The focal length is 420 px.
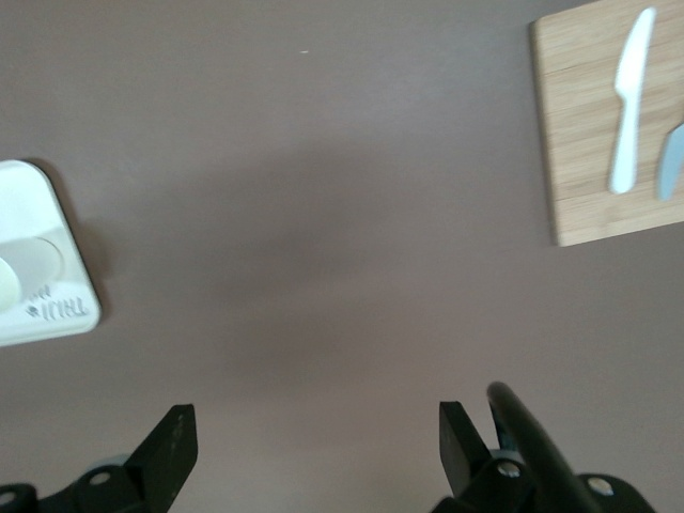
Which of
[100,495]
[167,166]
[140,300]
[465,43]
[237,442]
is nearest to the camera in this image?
[100,495]

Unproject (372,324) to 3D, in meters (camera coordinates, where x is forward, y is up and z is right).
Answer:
(0.519, -0.083, 0.035)

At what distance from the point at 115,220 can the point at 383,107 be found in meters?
0.34

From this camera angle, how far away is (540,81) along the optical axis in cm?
42.0

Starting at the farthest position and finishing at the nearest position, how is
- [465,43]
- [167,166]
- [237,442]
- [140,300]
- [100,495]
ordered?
[237,442] → [140,300] → [167,166] → [465,43] → [100,495]

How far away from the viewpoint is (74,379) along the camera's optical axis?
56.5cm

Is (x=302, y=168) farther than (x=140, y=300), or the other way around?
(x=140, y=300)

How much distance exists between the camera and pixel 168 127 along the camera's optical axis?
0.46m

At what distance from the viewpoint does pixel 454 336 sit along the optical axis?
1.703 feet

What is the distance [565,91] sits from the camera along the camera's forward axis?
0.42 meters

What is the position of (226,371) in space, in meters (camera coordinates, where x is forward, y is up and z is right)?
(0.549, -0.151, -0.157)

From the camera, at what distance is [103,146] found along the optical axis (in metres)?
0.47

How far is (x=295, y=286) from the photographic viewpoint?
50.8 cm

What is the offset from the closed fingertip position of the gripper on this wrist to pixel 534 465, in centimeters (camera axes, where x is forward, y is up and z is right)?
(-7.4, 1.4, 5.3)

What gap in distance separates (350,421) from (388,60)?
45.3 cm

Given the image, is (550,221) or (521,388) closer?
(550,221)

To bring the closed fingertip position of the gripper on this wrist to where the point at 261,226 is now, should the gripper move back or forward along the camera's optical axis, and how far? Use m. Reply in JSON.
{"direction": "forward", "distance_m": 0.323}

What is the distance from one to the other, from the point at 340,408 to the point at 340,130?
1.180 feet

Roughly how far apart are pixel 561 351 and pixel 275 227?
0.39 metres

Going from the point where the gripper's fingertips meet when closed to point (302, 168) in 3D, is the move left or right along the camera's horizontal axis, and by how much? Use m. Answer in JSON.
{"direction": "left", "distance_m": 0.035}

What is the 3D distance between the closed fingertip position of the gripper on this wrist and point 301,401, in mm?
419

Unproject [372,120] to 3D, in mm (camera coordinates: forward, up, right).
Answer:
(446, 149, 30)

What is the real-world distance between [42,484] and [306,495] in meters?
0.40

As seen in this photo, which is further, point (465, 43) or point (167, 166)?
point (167, 166)

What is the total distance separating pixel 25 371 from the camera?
1.854 feet

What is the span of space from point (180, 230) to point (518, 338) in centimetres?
43.7

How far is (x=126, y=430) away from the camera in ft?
1.92
